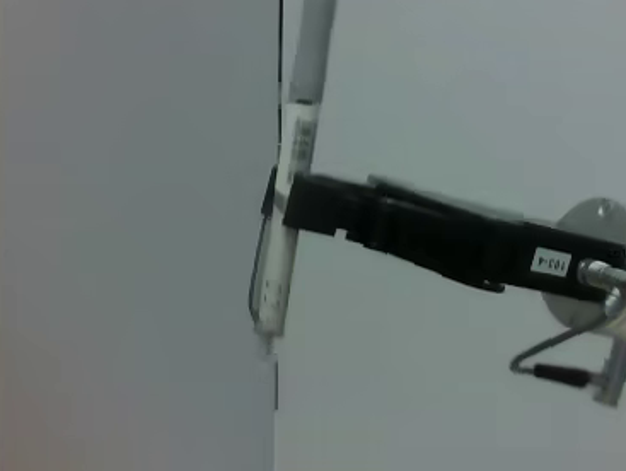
Need depth of the spot at (231, 207) from the camera. Tell me briefly.
Close to 83.3cm.
How far is the spot at (237, 347) from me, looking through this camera? Tell me briefly.
Close to 84.9cm.
Tell me the distance from the viewpoint to the spot at (521, 145). Tell me briefly.
Looks like 87.9cm.
So how far away from us is the spot at (604, 451) in this picture? Tell me briefly.
It's 87.2cm away.
